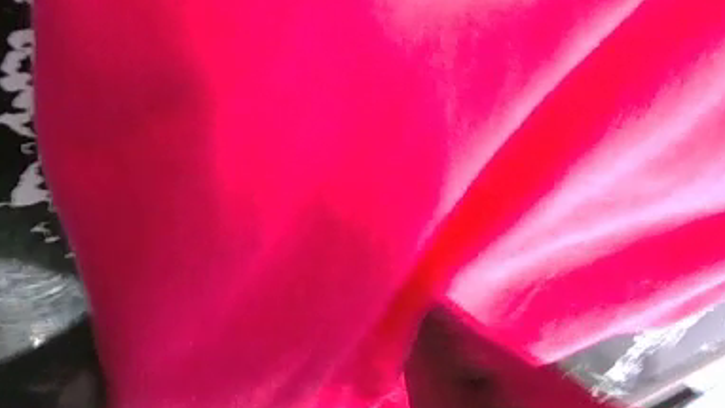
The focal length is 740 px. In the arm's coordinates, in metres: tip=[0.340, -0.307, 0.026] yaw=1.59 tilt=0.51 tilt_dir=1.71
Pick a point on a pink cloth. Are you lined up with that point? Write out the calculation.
Pink cloth: pixel (494, 23)
Spot straight below the gripper: (274, 292)
Error right in the picture: about 0.030 m
Error up in the picture: about 0.060 m
Picture right, in the arm's axes = (cos(yaw), sin(yaw)) = (cos(1.59), sin(1.59)) = (-0.019, 1.000)
Picture up, in the arm's axes = (-sin(yaw), cos(yaw)) = (-1.000, -0.019)
Move = error right * picture right + error up * picture up = 0.030 * (-0.019, 1.000) + 0.060 * (-1.000, -0.019) = (-0.061, 0.029) m
Target = tip + move = (0.340, -0.307) + (-0.061, 0.029) = (0.279, -0.278) m
Length of the move = sqrt((-0.061)^2 + 0.029^2) = 0.068 m
Lined up (within 0.02 m)? 0.068 >= 0.02, so no
